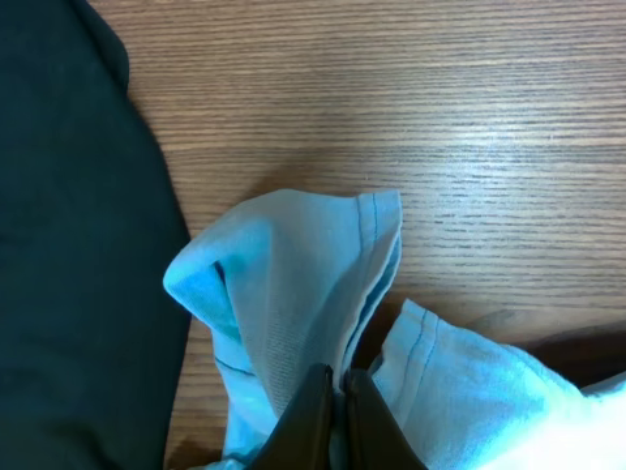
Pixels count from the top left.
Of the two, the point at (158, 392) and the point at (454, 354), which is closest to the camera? point at (454, 354)
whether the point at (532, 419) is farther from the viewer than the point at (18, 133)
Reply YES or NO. NO.
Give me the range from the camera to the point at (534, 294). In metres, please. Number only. 0.228
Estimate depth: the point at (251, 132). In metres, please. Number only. 0.243
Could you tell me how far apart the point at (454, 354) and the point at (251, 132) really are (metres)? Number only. 0.162
